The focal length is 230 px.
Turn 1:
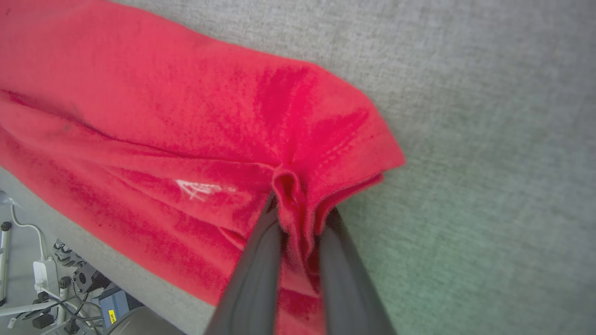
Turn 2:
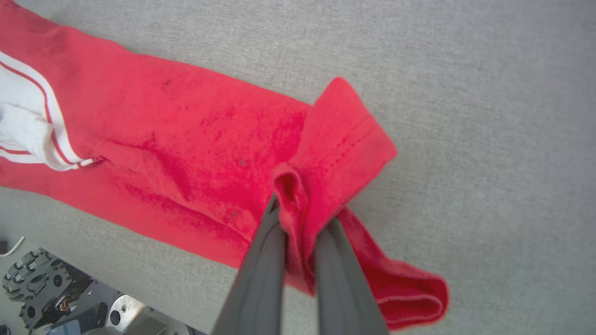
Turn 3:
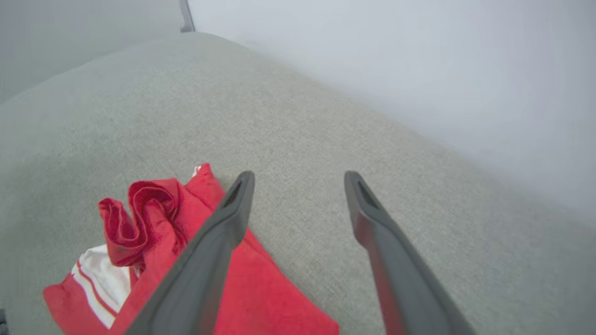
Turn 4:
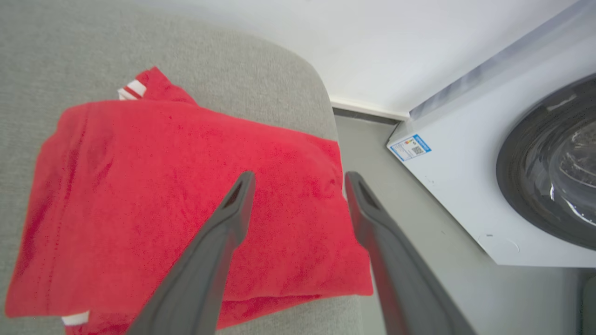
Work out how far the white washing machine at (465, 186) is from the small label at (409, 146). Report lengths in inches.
The direct distance between the white washing machine at (465, 186) and the small label at (409, 146) works out to 9.3 inches.
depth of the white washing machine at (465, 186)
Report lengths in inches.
The distance from the camera to the white washing machine at (465, 186) comes out to 30.7 inches.
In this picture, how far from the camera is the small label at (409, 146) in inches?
In camera coordinates, the small label at (409, 146) has a depth of 31.9 inches.
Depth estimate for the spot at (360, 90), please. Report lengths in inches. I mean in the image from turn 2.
The camera is separated from the spot at (360, 90) by 6.5 inches.
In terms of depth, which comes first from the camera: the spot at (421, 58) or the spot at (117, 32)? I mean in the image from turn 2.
Comparing the spot at (421, 58) and the spot at (117, 32), the smaller distance from the camera belongs to the spot at (421, 58).
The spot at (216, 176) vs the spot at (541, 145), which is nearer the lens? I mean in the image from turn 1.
The spot at (216, 176) and the spot at (541, 145) differ in depth, and the closer of them is the spot at (541, 145).
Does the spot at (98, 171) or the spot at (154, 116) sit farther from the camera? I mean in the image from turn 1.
Given the spot at (98, 171) and the spot at (154, 116), the farther one from the lens is the spot at (98, 171).
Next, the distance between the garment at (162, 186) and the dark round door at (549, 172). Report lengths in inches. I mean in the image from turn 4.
The Euclidean distance from the garment at (162, 186) to the dark round door at (549, 172) measures 32.4 inches.
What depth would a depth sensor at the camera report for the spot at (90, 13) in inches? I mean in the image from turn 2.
The camera is separated from the spot at (90, 13) by 8.5 inches.
